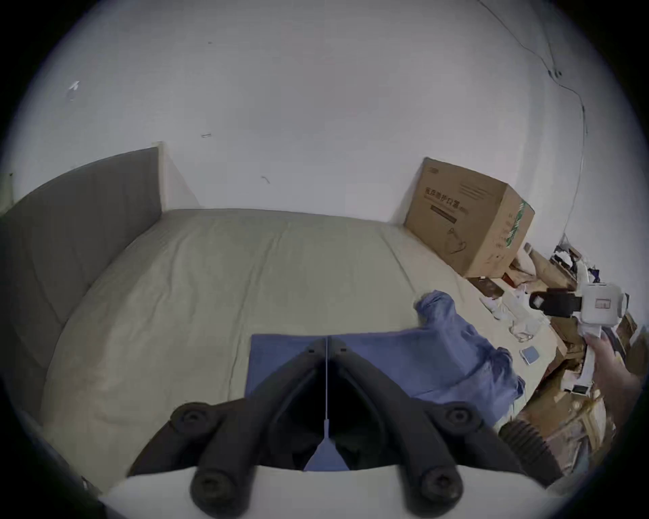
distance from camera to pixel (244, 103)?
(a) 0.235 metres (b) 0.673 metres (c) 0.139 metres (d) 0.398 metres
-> b
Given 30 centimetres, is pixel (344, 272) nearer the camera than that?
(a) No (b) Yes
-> a
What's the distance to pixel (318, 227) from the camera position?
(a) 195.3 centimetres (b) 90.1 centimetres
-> b
